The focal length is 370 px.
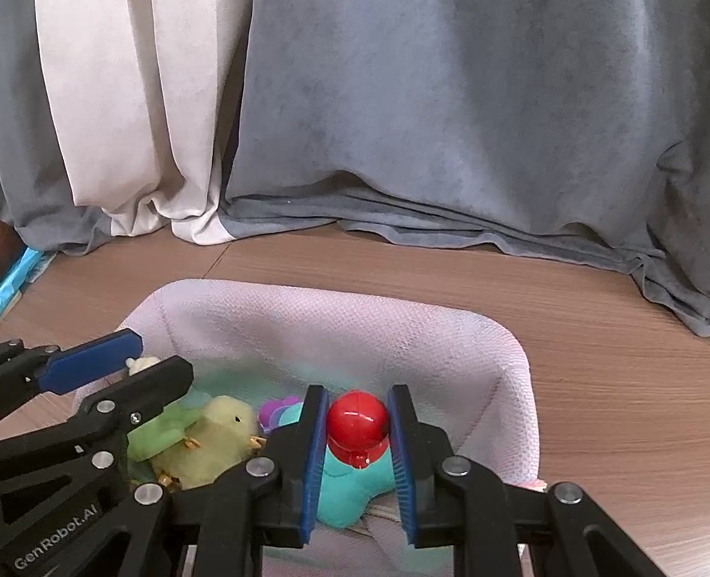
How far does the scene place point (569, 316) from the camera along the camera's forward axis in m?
0.33

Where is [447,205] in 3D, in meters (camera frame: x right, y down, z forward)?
(0.104, -0.094, 0.400)

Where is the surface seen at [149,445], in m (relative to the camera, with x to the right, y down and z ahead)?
(-0.106, 0.080, 0.156)

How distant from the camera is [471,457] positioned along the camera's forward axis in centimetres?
16.0

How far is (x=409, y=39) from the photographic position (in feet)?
0.92

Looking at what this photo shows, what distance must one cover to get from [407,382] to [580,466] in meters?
0.16

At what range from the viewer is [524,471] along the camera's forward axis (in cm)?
11.6

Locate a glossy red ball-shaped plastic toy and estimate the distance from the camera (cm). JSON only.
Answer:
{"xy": [357, 423], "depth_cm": 9.9}

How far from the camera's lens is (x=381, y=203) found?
16.78 inches

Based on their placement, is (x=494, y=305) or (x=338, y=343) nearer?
(x=338, y=343)

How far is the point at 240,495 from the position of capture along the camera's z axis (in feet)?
0.21

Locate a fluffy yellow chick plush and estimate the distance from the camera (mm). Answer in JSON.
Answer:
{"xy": [218, 435], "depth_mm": 187}

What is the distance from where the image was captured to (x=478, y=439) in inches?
6.30

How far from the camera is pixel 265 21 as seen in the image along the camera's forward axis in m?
0.25

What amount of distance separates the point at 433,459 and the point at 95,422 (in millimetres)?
102

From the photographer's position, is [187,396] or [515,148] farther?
[515,148]

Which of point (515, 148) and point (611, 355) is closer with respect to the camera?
point (611, 355)

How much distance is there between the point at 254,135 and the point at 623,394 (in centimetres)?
42.7

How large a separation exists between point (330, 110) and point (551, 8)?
8.83 inches
